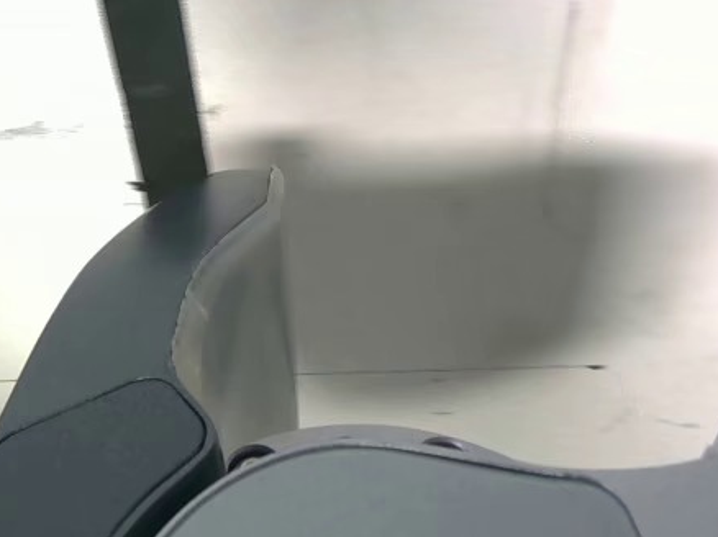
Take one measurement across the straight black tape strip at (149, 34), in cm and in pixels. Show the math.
Real span ≈ 1.9 cm
Endpoints: (110, 43), (184, 28)
Apparent span = √((184 − 110)² + (43 − 28)²) = 76 px
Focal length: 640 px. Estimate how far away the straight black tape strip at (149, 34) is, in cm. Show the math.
Depth = focal length × real span / apparent span = 640 × 1.9 / 76 = 16.0 cm
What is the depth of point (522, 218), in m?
0.180
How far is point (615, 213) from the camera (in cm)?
17.8
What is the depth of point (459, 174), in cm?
17.3
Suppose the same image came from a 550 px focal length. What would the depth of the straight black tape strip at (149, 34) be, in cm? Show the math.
Depth = focal length × real span / apparent span = 550 × 1.9 / 76 = 13.8 cm
